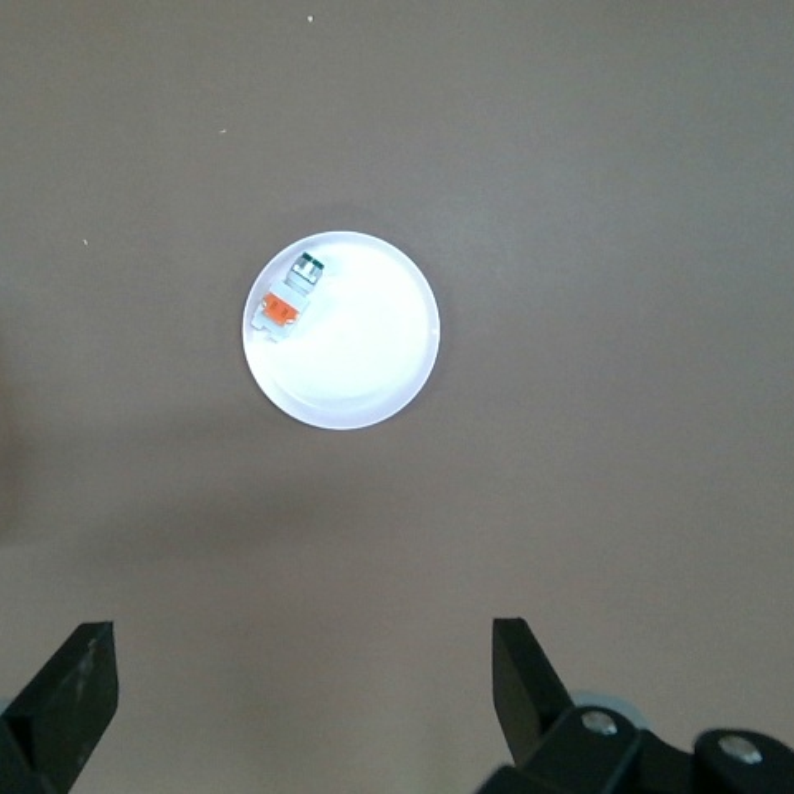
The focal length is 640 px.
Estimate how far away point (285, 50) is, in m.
0.584
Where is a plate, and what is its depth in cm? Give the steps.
Pixel: (354, 359)
Edges: (340, 232), (340, 429)
Size in the image = 429 − 232 = 197 px
Physical size ≈ 18.4 cm
Depth = focal length × physical size / size in the image = 640 × 18.4 / 197 = 59.8 cm
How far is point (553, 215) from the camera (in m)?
0.598
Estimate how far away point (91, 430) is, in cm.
63.0
